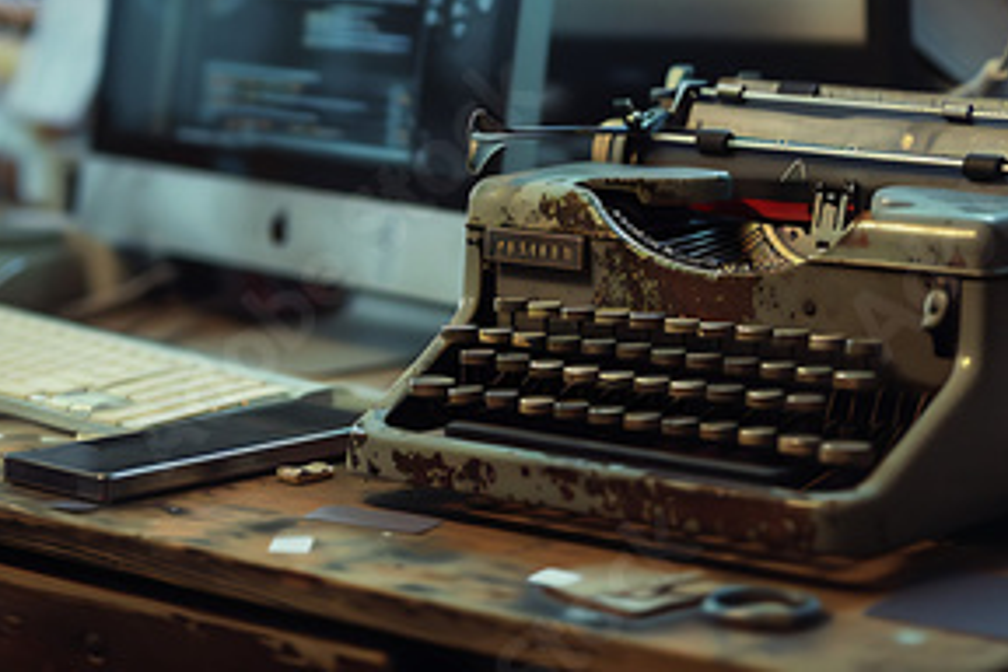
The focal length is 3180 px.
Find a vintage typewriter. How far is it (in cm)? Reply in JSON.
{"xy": [820, 320], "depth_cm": 154.1}
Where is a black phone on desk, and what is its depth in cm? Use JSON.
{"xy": [187, 453], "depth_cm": 165.2}
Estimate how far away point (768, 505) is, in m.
1.46
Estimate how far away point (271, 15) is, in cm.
208.1
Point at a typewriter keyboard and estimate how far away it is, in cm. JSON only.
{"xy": [663, 397], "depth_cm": 158.2}
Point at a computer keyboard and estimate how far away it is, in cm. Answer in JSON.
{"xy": [54, 369], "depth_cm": 185.9}
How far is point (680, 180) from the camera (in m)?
1.67
